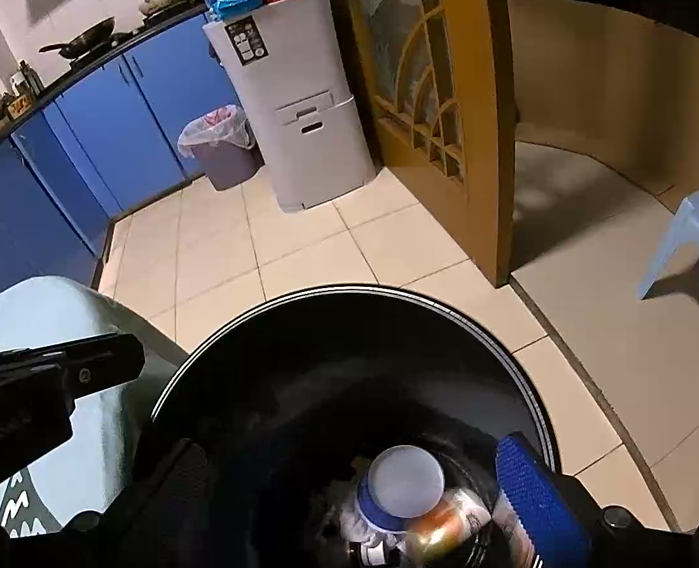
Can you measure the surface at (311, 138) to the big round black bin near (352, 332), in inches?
About 41.7 inches
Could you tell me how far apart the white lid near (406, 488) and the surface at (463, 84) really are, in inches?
About 26.3 inches
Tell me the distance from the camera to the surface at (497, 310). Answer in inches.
About 34.0 inches
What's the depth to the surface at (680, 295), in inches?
About 28.0 inches
